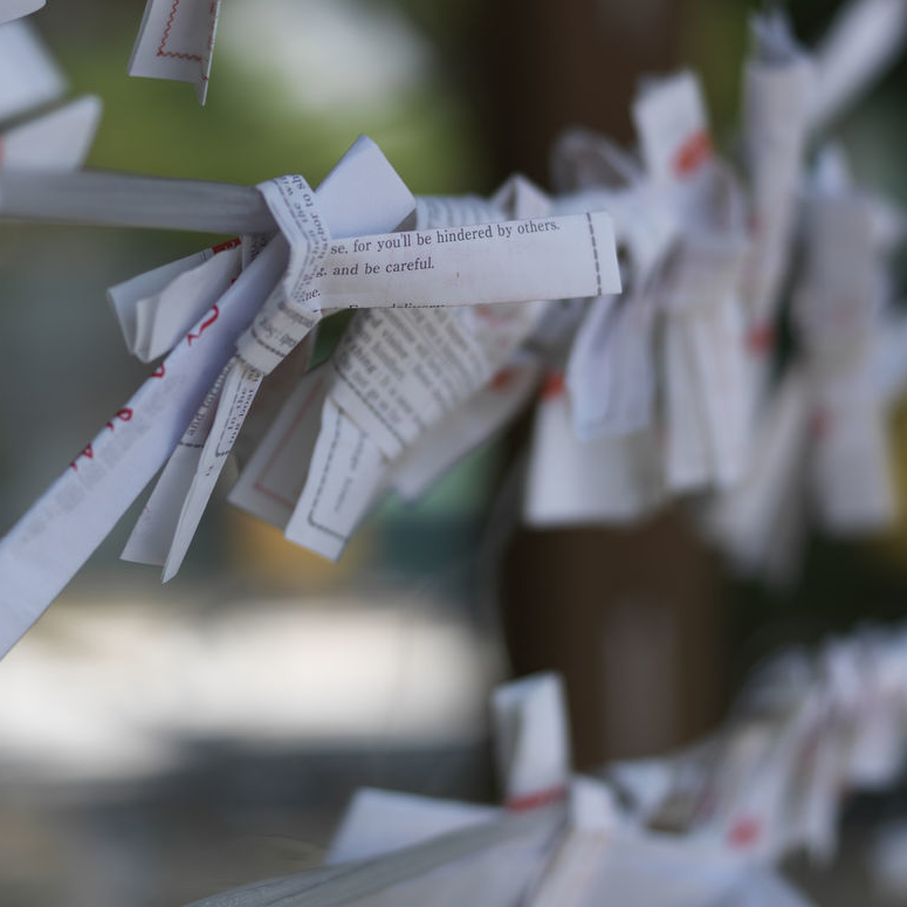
From where the picture was taken, the paper strip hanging down at <131, 445> is about 35.0 cm away.
In this image, the depth of the paper tied in knot at <294, 281> is roughly 34.1 cm.
